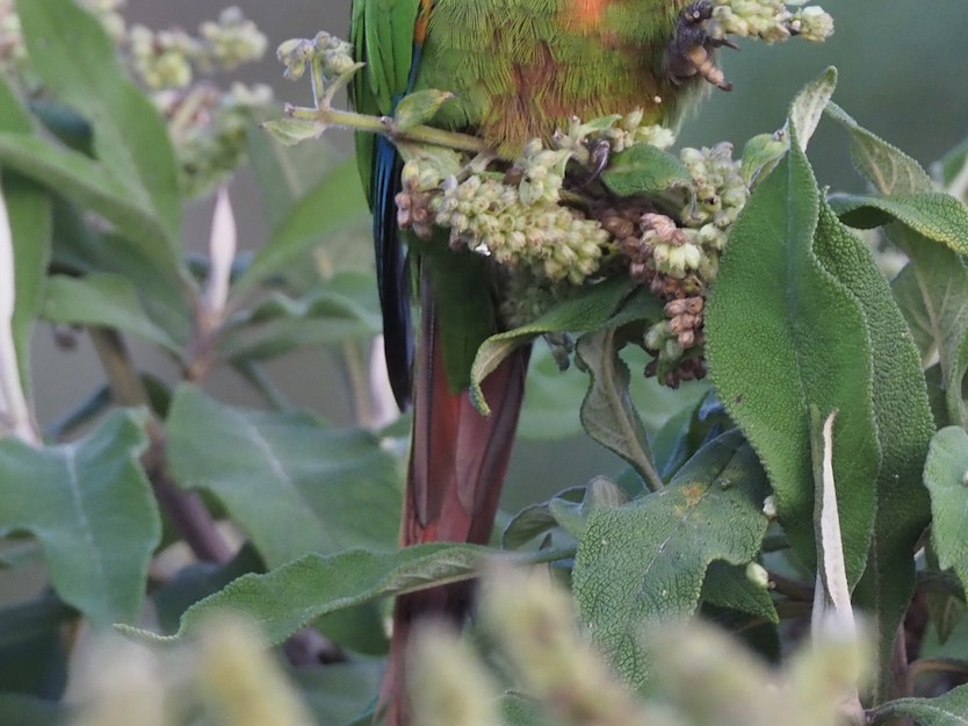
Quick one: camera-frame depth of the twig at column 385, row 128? Roughly 52.1 centimetres.
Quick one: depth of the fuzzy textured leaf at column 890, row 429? Roughly 45.6 centimetres.
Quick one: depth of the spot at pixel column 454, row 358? Roughly 61.7 centimetres.
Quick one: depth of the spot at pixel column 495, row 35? Roughly 62.6 centimetres.
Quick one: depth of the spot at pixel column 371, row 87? Roughly 65.5 centimetres.
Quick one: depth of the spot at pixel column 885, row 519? Roughly 45.5 centimetres.
